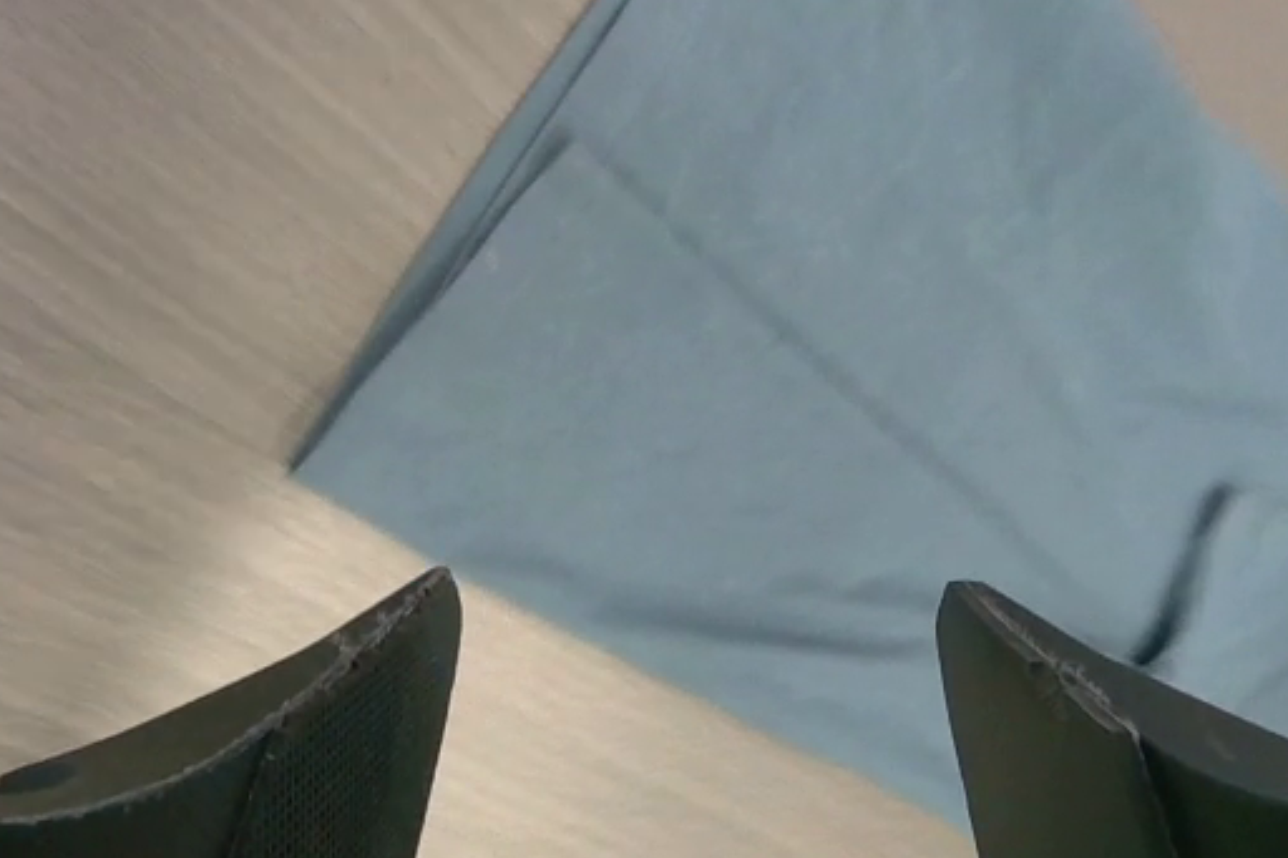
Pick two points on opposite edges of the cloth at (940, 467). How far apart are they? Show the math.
Actual size ≈ 33.3 cm
Endpoints: (789, 738), (1167, 64)
Size in pixels = √((1167 − 789)² + (738 − 64)²) = 773 px
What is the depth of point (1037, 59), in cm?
39.8
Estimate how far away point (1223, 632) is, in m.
0.516
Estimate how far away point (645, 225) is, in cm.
34.3
